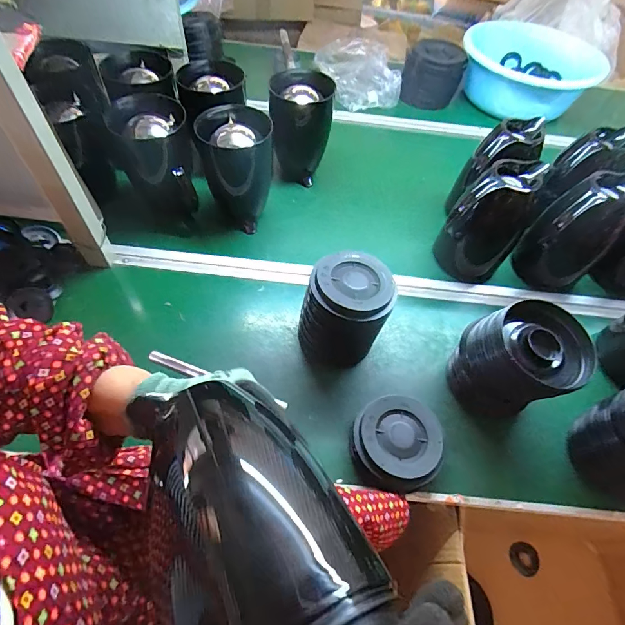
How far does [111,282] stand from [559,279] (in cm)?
82.0

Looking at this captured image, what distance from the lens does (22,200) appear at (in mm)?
599

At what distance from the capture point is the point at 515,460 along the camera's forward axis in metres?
0.561

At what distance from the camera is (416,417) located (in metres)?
0.531

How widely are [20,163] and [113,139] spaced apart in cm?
15.3

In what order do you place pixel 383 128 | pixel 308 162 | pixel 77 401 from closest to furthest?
pixel 77 401 → pixel 308 162 → pixel 383 128

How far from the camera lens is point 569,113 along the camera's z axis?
3.380ft

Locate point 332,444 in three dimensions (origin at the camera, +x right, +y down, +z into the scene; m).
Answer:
(0.028, 0.188, 0.546)

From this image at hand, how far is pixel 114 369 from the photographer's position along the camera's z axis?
1.129ft

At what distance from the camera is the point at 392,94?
1.018 m

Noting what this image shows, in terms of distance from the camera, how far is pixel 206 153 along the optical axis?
0.637m

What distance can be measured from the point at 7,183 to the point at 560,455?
0.924m

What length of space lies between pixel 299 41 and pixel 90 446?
1.729 metres

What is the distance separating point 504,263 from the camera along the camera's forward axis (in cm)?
73.2

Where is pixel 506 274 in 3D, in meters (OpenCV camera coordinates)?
(0.377, -0.075, 0.743)

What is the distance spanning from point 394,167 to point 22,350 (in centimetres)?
82.9

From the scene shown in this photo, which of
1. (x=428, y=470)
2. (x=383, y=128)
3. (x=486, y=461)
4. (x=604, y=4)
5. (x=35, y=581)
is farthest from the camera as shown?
(x=604, y=4)

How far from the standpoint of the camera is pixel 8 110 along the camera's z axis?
1.432 ft

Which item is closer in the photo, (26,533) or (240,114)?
(26,533)

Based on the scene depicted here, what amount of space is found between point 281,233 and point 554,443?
57.6cm

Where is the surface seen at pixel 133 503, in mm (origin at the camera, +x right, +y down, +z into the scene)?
(-173, 185, 370)

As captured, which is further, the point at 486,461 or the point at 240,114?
the point at 240,114

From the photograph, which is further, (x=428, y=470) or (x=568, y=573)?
(x=568, y=573)
